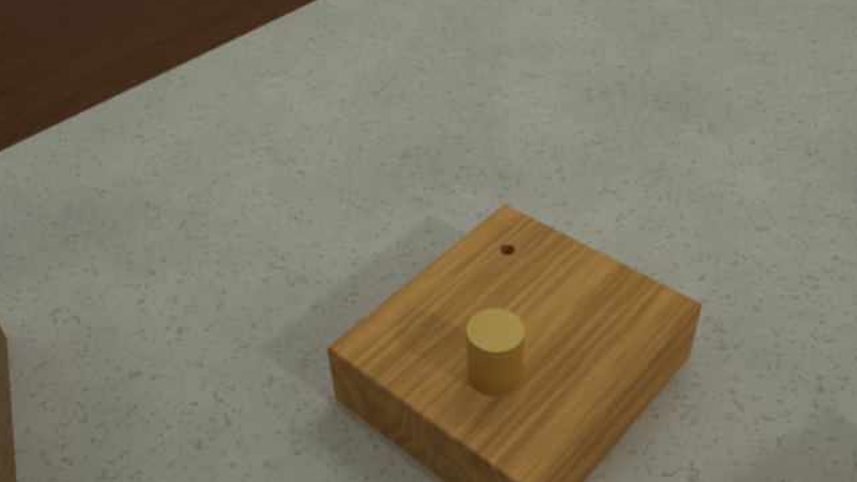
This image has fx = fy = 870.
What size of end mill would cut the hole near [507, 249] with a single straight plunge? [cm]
0.5 centimetres
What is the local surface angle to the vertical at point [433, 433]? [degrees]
1 degree
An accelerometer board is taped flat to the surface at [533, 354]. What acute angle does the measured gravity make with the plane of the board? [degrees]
90 degrees
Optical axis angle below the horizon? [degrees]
42 degrees
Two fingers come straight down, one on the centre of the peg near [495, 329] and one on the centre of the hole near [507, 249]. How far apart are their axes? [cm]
5.0 centimetres
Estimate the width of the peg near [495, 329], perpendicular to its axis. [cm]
1.5 centimetres
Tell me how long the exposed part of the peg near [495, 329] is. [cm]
1.8 centimetres
